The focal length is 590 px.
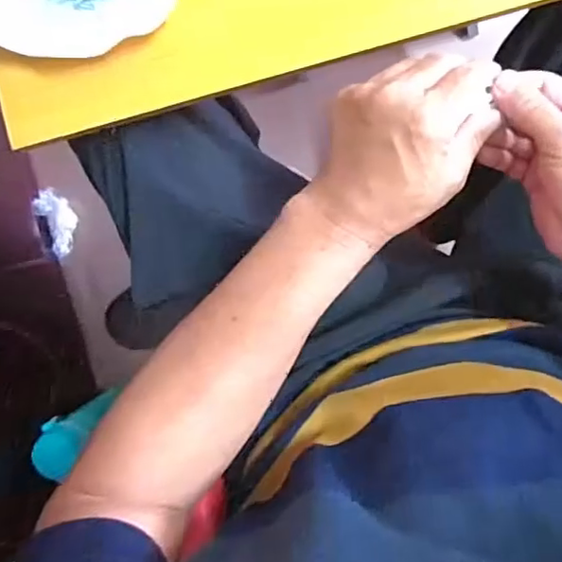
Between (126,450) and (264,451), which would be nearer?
(126,450)

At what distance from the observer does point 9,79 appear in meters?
0.419

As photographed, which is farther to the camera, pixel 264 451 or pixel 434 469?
pixel 264 451

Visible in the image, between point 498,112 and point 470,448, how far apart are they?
195mm

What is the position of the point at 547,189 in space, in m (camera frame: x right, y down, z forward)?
(0.161, -0.055, 0.330)

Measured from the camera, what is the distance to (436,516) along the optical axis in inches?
11.59

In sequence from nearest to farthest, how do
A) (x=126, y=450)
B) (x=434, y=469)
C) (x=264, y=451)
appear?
1. (x=434, y=469)
2. (x=126, y=450)
3. (x=264, y=451)

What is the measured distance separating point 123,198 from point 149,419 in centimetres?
18.9

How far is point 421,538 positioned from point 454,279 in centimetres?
21.6

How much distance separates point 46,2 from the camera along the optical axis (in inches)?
15.82

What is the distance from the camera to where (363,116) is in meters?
0.317

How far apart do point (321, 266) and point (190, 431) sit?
0.404 ft

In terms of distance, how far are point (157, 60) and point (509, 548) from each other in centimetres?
34.8

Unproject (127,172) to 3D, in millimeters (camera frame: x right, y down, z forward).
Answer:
(-116, -88, 469)

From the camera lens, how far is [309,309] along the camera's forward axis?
1.182ft

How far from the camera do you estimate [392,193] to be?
317 millimetres

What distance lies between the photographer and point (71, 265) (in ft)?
3.218

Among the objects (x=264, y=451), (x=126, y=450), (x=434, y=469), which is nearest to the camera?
(x=434, y=469)

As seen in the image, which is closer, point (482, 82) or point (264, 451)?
point (482, 82)

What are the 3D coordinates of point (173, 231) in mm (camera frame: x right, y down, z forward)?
(-81, -43, 474)

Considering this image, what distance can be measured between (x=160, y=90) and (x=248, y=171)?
11.3 centimetres

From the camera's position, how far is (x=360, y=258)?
349 millimetres

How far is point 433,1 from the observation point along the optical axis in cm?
36.5
